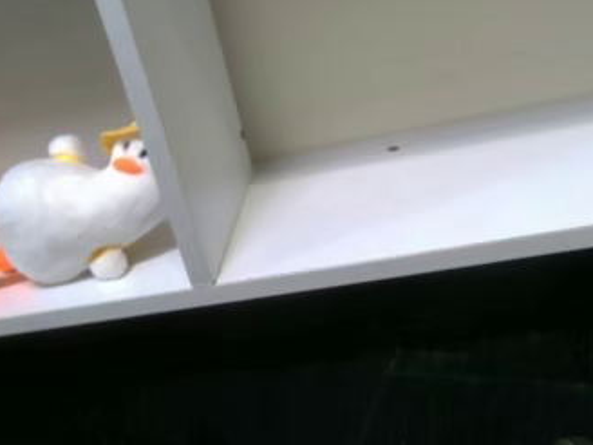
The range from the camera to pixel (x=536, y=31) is 18 inches.
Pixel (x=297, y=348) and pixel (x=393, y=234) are 4 inches apart.
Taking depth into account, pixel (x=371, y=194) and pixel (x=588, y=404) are 7 inches apart.
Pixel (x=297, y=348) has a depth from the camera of 15 inches.
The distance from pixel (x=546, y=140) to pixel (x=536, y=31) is 4 inches.
